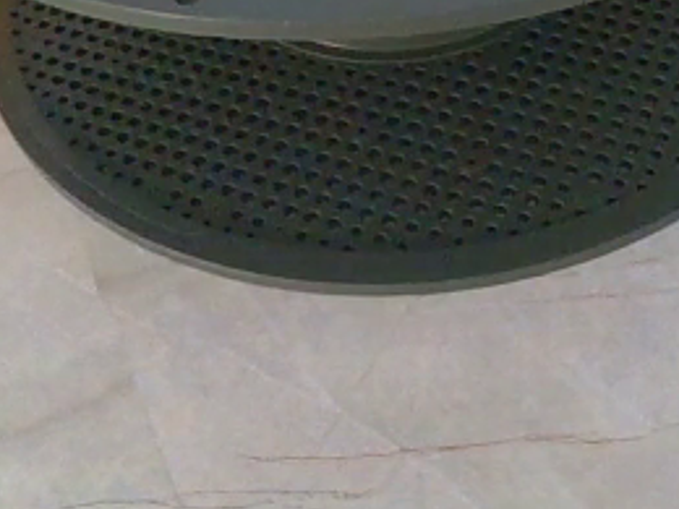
Input: Depth estimate for the spot at (x=651, y=296), please. Use mm.
Output: 179 mm
Input: Which is nearer in depth, the spot at (x=487, y=468) or the spot at (x=385, y=223)?
Output: The spot at (x=487, y=468)
Input: How far would I have to move to get from the spot at (x=651, y=296) to the spot at (x=487, y=468) in a straight line? Use mm.
Output: 43 mm
Input: Looking at this photo, what's the depth of the spot at (x=116, y=217)? Use mm.
Output: 196 mm
Input: How far is the spot at (x=494, y=280) from where the picture was taken? Use mm.
Output: 183 mm
Input: From this vantage point, how far off is the spot at (x=588, y=280)? Use mm.
Output: 182 mm
